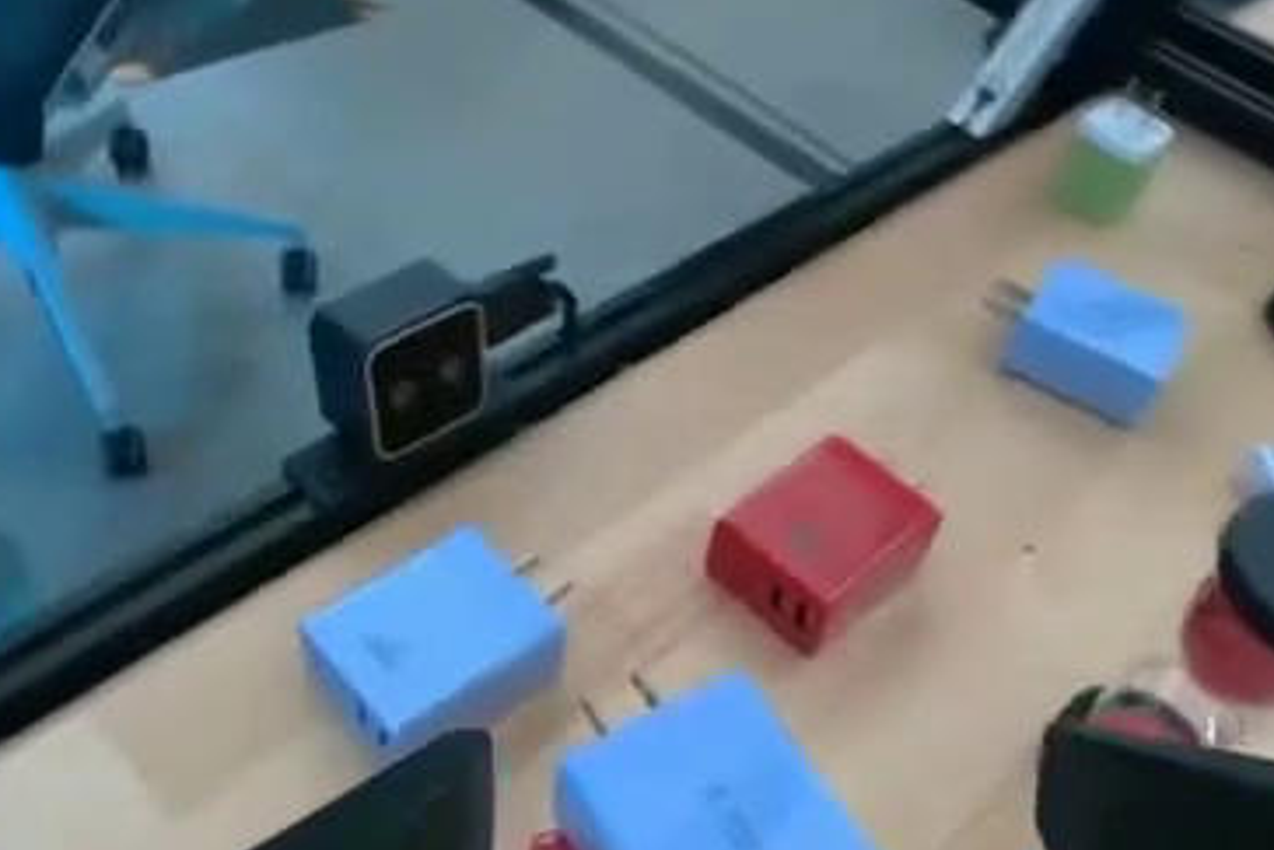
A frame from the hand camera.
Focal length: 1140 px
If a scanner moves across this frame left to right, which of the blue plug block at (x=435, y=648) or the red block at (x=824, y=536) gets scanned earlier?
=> the blue plug block
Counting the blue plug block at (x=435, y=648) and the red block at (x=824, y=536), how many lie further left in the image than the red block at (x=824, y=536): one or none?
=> one
